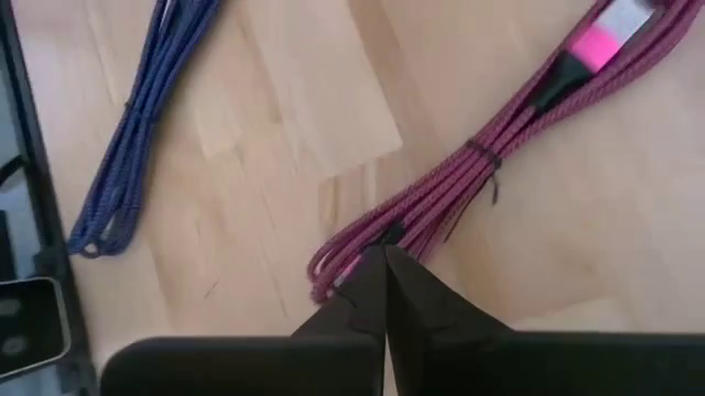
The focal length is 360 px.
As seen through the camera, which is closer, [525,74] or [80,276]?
[525,74]

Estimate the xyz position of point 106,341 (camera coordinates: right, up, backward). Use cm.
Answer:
(-12.9, -7.5, -18.9)

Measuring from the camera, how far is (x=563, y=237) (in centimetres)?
12.9

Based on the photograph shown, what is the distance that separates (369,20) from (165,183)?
0.13m

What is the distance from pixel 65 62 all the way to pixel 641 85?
0.29 m

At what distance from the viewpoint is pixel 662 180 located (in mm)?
121

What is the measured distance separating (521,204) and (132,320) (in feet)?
0.64

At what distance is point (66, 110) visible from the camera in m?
0.21

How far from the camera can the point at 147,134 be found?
0.18 m

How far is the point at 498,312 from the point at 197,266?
136 mm

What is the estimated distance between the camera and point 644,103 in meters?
0.12

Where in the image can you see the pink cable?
(474,165)

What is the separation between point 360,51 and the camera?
0.509 feet

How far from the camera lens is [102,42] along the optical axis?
201 millimetres

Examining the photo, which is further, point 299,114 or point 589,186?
point 299,114

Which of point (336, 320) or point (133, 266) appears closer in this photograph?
point (336, 320)

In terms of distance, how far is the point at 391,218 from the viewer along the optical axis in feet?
0.45

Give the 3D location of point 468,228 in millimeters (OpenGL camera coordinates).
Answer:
(46, -11, -139)
